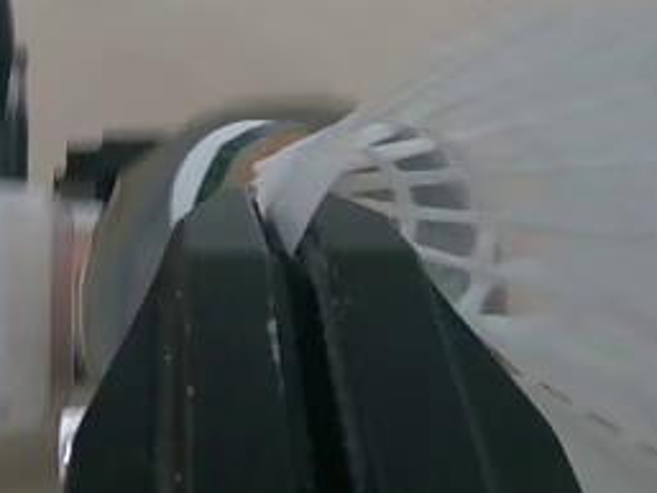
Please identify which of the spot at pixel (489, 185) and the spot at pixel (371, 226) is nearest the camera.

spot at pixel (371, 226)

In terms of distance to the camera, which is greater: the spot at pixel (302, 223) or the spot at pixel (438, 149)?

spot at pixel (438, 149)

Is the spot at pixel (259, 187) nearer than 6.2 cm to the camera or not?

no

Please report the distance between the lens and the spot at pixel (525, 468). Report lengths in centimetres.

6.6

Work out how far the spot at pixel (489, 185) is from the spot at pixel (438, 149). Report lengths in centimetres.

0.8

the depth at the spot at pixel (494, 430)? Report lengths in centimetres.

6.8

